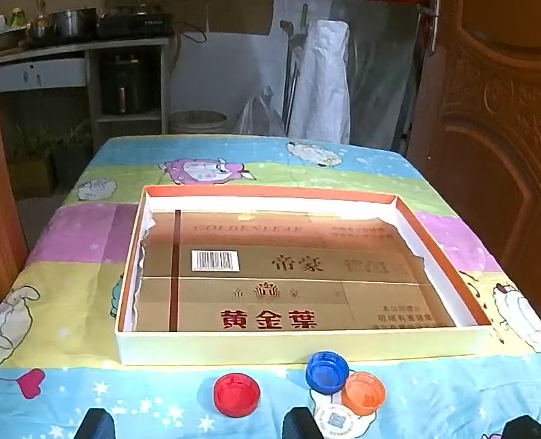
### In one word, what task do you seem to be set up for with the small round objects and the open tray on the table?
Sorting

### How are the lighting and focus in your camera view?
The table is well lit and fairly clear, while the background is dimmer and a little soft.

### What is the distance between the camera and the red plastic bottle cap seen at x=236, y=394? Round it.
Looks like 25 centimetres.

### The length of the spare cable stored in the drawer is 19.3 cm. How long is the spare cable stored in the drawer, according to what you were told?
The spare cable is 19.3 cm long.

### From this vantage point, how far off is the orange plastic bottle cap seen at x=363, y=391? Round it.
Around 26 centimetres.

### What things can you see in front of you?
I can see several colourful bottle caps, a shallow cardboard tray with printed lettering and a barcode, a patterned tablecloth, a carved wooden door, and shelves with pots in the background.

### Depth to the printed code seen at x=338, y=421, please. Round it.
Somewhere near 24 centimetres.

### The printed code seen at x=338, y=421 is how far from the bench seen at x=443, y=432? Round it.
I'd say 8 centimetres.

